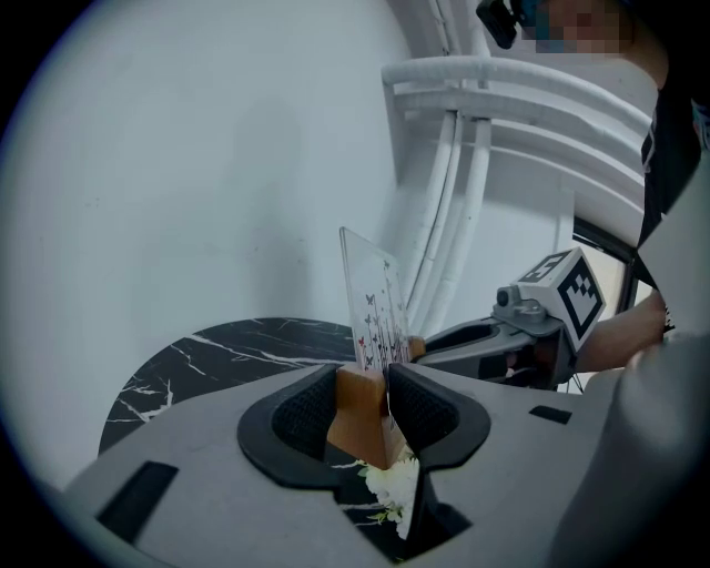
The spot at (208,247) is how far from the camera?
13.0 inches
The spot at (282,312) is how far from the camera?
23.1 inches
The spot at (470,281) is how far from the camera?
31.6 inches
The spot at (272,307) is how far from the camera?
21.4 inches
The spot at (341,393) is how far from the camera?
3.9 inches
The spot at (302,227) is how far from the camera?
21.9 inches
